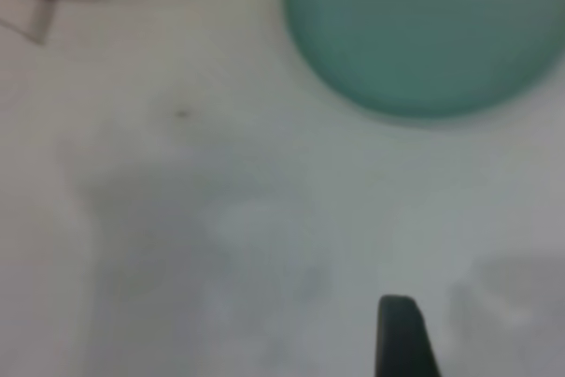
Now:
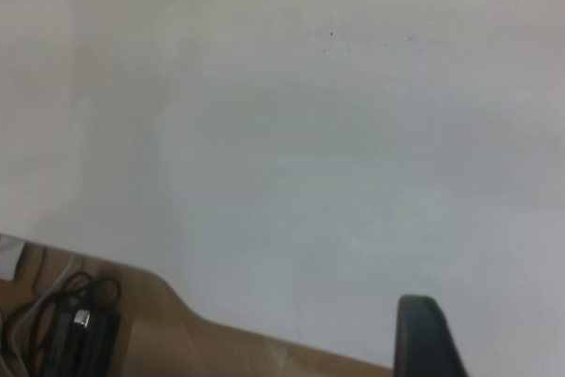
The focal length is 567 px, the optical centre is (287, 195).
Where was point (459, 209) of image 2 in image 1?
out of view
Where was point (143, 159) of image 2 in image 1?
[171, 332]
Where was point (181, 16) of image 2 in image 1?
[207, 154]
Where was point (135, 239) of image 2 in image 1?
out of view
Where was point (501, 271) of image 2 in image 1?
out of view
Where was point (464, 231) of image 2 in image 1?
out of view
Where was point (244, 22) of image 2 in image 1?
[277, 163]
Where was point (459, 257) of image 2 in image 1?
out of view
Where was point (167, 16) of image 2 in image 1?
[191, 154]
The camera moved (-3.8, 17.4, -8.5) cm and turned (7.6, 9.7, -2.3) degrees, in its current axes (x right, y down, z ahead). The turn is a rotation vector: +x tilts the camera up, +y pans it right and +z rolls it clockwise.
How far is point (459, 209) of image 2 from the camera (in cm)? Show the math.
Same point in image 1: out of view, so can't triangulate
Estimated depth ≈ 42.2 cm
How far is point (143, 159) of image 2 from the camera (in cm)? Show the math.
Same point in image 1: (171, 332)
Lens distortion: small
With the camera's turn undone = (171, 332) rotated by (-7.6, -9.7, 2.3) degrees = (51, 417)
Parallax in y = 417 - 159 = 258 px
Pixels from centre = 417 - 195 = 222 px
Depth = (focal length × move down - pixels from centre × move ahead) / parallax = (567 × 17.4 - 222 × (-8.5)) / 258 = (9865.8 - (-1887)) / 258 = 11752.8 / 258 = 45.6 cm
